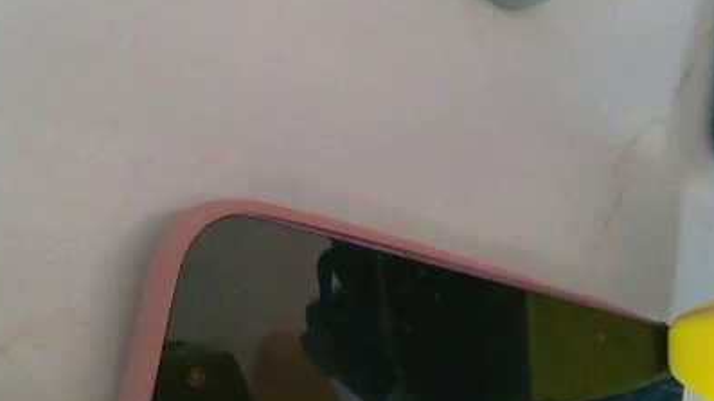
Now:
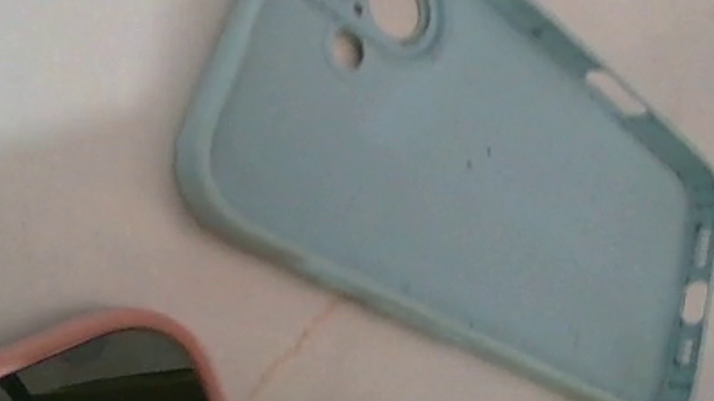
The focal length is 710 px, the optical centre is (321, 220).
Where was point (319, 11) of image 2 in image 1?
out of view
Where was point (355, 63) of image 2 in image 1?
out of view
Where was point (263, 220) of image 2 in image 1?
out of view
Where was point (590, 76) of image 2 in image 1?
out of view
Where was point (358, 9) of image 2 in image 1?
out of view
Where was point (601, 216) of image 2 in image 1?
out of view
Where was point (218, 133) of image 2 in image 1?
out of view
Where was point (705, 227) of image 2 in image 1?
out of view
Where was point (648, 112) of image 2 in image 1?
out of view
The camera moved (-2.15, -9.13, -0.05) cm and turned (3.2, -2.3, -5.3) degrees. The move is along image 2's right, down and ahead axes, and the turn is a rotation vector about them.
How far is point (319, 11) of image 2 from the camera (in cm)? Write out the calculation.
In image 1: out of view, so can't triangulate
Depth ≈ 13.0 cm
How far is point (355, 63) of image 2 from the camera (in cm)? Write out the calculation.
In image 1: out of view, so can't triangulate
Depth ≈ 13.4 cm
